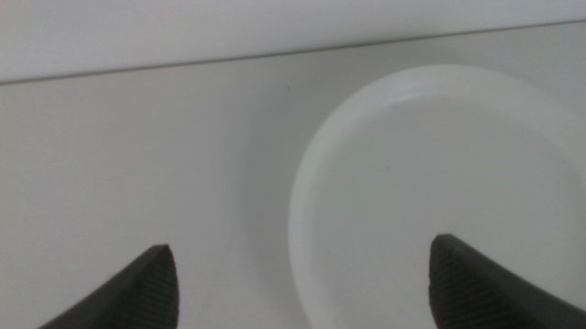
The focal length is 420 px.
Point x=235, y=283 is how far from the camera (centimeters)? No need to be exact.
approx. 22 cm
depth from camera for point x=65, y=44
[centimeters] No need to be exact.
approx. 24 cm
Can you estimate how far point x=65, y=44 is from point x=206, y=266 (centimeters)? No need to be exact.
approx. 15 cm
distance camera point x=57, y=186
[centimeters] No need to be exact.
approx. 23 cm
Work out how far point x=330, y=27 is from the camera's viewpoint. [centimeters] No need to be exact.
approx. 26 cm
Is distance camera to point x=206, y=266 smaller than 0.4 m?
yes
